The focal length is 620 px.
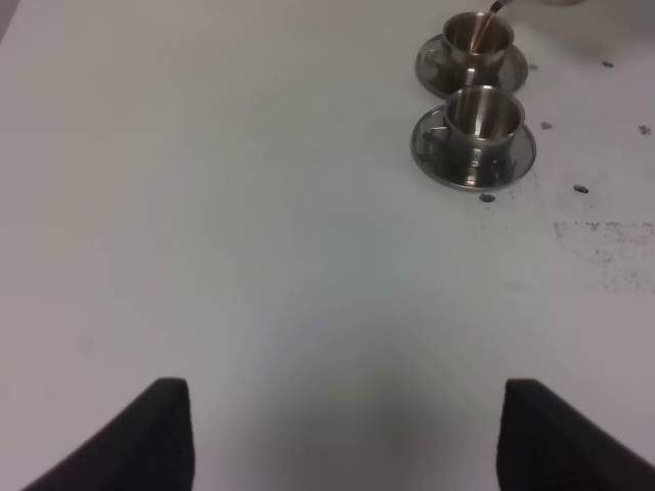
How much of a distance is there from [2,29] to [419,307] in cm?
46.4

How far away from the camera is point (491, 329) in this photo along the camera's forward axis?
39.1 cm

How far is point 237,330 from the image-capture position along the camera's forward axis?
15.39 inches

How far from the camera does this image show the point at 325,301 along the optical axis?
40.3cm

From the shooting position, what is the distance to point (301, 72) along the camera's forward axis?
0.536 metres

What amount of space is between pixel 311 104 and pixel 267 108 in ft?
0.119

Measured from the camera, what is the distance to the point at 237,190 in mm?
457

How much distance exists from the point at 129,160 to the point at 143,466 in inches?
16.42

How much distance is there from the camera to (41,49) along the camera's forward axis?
1.816 ft

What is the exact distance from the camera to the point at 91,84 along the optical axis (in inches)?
20.70

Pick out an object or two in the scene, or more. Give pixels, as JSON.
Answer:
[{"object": "thin stream", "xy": [497, 7]}]

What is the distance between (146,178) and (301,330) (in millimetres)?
174

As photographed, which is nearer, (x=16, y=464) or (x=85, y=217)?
(x=16, y=464)

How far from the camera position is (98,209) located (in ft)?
1.465

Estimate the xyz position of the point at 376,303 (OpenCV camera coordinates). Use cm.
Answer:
(2.8, 3.5, 40.3)

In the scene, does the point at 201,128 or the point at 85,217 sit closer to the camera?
the point at 85,217

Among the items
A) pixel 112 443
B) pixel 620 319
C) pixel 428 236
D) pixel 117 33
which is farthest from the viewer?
pixel 117 33

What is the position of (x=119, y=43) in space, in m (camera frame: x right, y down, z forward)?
(-0.191, -0.183, 0.558)
